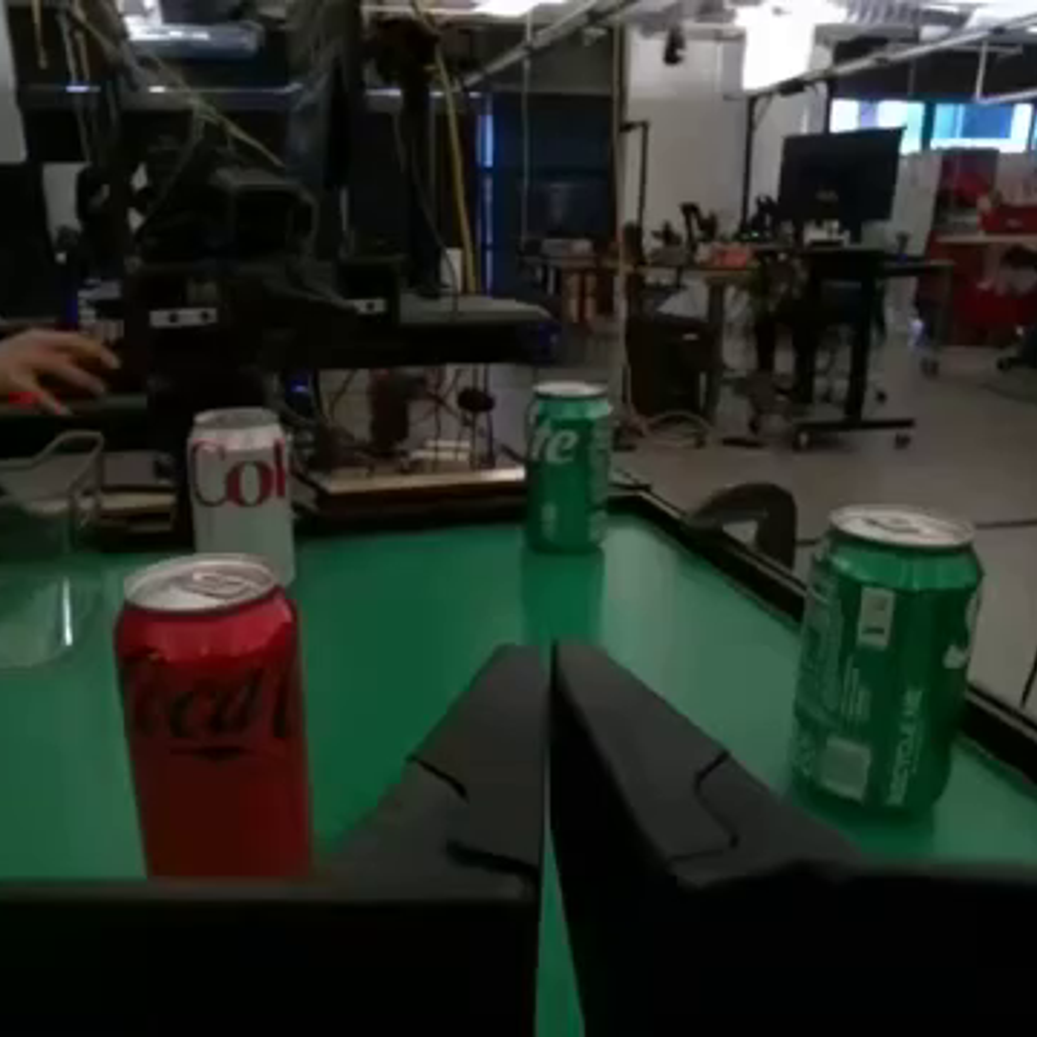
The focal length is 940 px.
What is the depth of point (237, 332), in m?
0.57
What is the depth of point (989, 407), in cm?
500.2
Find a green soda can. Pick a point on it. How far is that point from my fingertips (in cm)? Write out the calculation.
Where the fingertips would meet: at (523, 681), depth ≈ 10.9 cm
Green soda can: at (894, 577), depth ≈ 35.9 cm
Forward = object depth − fingertip depth = 35.9 − 10.9 = 25.0 cm
Right of the fingertips ≈ 16.7 cm
Down from the fingertips ≈ 0.3 cm
Total distance = √(forward² + right² + down²) = √(25.0² + 16.7² + 0.3²) = 30.1 cm
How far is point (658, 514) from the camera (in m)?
0.78
